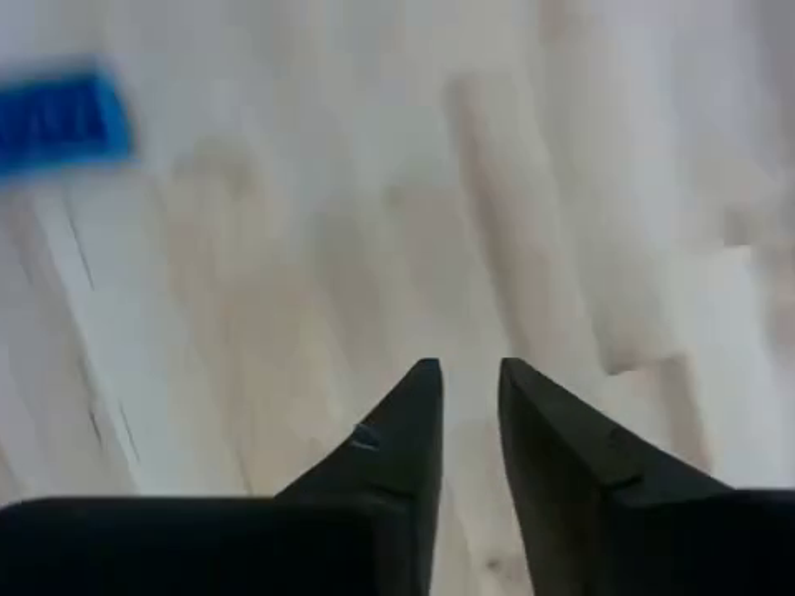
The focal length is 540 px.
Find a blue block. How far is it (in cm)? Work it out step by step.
Pixel: (4, 129)
Endpoints: (14, 82), (27, 170)
Size in pixels = sqrt((27 - 14)^2 + (170 - 82)^2) = 89 px
True size: about 3.2 cm
Depth = focal length * true size / size in pixels = 540 * 3.2 / 89 = 19.4 cm
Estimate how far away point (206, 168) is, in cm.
20.8
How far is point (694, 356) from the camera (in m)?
0.246
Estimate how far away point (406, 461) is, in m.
0.065
